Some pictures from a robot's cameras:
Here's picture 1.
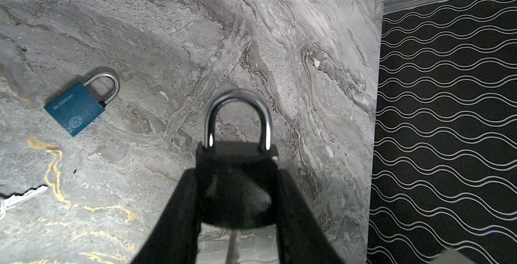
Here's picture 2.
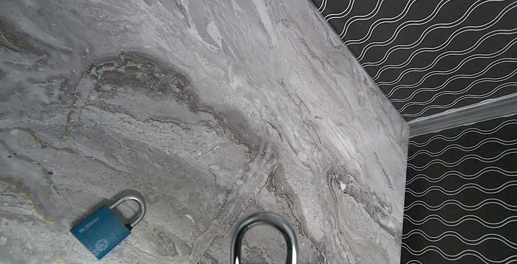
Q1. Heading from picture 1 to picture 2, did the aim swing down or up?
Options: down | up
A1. up

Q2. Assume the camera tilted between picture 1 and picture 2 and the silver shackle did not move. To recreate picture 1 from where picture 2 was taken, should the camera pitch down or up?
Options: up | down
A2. down

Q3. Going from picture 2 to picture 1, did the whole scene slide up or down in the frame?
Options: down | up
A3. up

